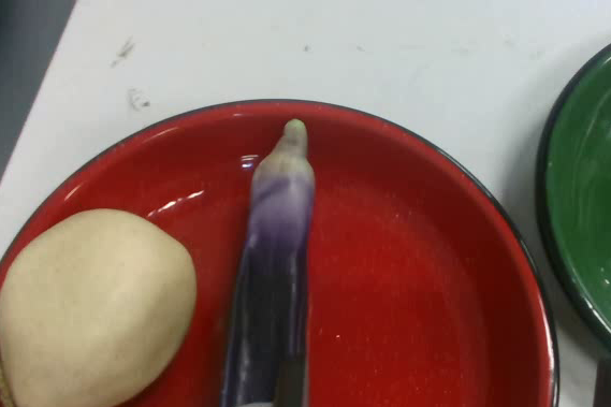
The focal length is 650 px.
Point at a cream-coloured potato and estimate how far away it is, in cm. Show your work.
Location: (90, 311)
Edge pixels: (60, 221), (130, 399)
Apparent size = √((130 - 60)² + (399 - 221)²) = 191 px
Real size ≈ 7.9 cm
Distance from the camera = focal length × real size / apparent size = 650 × 7.9 / 191 = 26.9 cm
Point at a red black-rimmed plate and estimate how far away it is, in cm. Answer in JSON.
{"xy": [425, 323], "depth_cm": 30.3}
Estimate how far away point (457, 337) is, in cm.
29.9
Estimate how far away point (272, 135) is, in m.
0.321
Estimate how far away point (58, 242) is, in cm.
26.0
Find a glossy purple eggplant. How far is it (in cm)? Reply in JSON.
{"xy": [270, 311], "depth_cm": 27.6}
